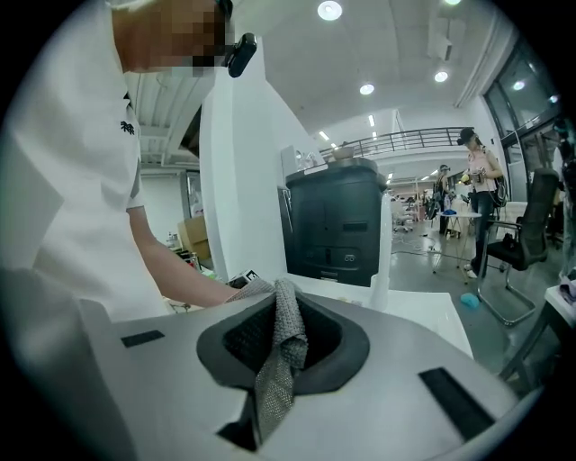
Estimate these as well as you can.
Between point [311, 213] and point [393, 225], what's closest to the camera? point [311, 213]
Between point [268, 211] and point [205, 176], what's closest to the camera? point [268, 211]
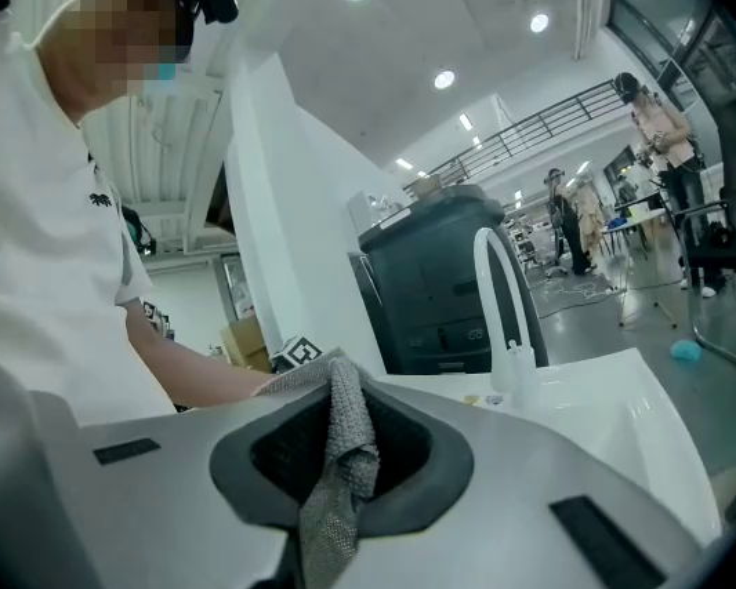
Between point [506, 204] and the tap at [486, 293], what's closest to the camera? tap at [486, 293]
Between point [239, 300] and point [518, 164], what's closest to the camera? point [239, 300]
